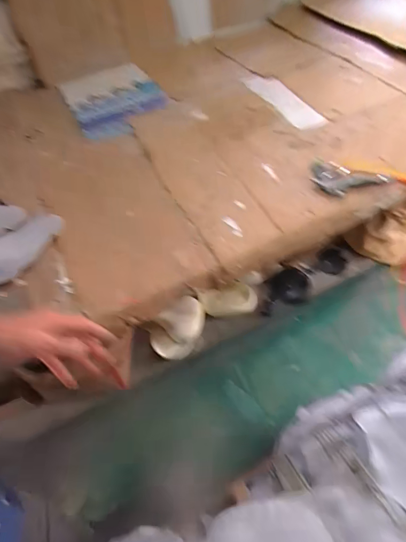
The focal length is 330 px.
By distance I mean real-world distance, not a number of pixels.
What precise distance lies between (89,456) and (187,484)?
0.373m

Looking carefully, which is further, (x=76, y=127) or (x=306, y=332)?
(x=306, y=332)

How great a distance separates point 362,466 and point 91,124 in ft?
4.626

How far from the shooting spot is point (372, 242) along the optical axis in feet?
4.851

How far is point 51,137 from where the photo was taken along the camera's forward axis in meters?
1.257

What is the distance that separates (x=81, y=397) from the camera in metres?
1.245

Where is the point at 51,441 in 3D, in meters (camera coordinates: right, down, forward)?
(-0.553, 0.621, 1.199)

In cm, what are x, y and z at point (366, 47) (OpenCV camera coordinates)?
(71.6, -98.1, 144.7)

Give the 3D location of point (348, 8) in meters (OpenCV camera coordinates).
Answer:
(0.850, -1.530, 1.926)

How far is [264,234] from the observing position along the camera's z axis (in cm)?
91.5

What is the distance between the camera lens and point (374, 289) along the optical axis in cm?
149.0

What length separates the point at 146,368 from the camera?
52.75 inches

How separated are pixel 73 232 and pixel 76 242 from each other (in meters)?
0.052

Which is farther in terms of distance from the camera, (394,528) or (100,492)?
(100,492)

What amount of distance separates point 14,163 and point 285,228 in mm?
963

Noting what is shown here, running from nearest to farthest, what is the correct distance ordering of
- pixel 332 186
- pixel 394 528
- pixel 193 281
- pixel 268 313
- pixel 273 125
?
pixel 394 528 < pixel 193 281 < pixel 332 186 < pixel 273 125 < pixel 268 313

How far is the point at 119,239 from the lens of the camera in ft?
2.989

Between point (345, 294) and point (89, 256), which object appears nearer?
point (89, 256)

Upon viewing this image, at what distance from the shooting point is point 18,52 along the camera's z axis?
134.8 cm

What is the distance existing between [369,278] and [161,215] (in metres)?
1.068

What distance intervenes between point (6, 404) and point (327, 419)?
3.416 feet

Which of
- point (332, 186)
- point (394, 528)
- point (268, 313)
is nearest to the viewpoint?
point (394, 528)

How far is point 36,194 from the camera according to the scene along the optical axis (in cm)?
106.4
